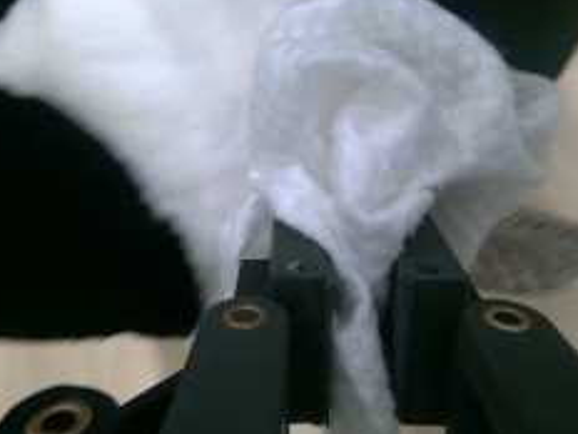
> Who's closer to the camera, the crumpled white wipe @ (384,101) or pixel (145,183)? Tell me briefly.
The closer one is the crumpled white wipe @ (384,101).
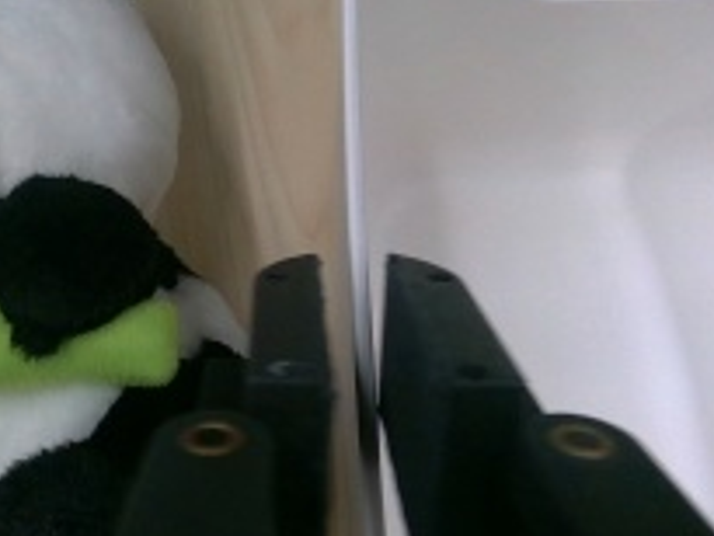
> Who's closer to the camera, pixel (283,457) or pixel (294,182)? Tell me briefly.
The closer one is pixel (283,457).
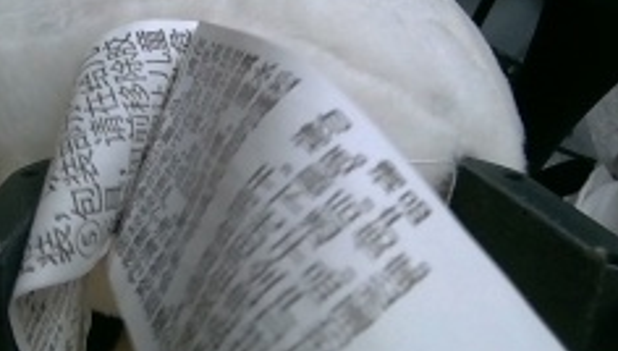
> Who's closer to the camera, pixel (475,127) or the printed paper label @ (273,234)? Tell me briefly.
The closer one is the printed paper label @ (273,234).
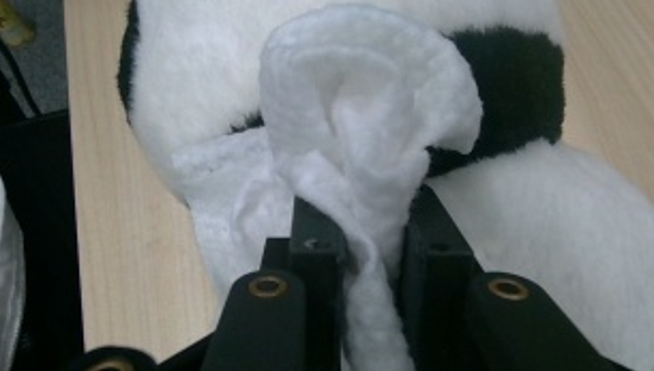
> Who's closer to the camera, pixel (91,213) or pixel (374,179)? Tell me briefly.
The closer one is pixel (374,179).
